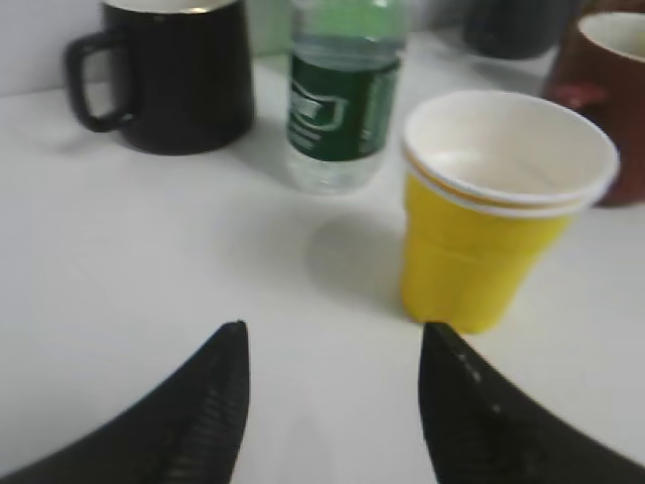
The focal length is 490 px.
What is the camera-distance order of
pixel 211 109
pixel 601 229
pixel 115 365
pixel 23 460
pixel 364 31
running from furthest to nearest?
pixel 211 109 → pixel 601 229 → pixel 364 31 → pixel 115 365 → pixel 23 460

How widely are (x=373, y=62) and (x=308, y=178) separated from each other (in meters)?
0.073

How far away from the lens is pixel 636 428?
0.172 meters

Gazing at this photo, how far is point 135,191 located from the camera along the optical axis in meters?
0.278

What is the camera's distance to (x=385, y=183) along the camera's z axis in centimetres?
28.8

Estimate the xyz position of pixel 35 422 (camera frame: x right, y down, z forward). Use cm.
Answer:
(-9.8, 6.8, 17.1)

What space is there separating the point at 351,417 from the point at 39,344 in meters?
0.125

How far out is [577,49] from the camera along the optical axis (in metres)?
0.259

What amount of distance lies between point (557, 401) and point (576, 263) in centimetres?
8.2

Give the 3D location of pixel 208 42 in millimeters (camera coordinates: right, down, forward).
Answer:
(-64, -102, 280)

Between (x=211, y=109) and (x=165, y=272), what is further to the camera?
(x=211, y=109)

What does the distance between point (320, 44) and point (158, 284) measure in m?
0.132

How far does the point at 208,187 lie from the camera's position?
0.283m

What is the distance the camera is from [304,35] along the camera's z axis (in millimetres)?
234

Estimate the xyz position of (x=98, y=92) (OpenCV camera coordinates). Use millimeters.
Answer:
(-168, -99, 374)

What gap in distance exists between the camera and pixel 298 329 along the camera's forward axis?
0.670 ft

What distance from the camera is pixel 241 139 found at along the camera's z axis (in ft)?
1.062

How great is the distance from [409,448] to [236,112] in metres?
0.225

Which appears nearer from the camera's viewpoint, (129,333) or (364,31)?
(129,333)

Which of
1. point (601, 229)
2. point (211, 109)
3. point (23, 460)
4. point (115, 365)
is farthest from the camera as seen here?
point (211, 109)

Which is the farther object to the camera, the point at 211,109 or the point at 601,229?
the point at 211,109

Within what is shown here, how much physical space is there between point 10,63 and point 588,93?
371mm

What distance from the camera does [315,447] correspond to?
0.166 m
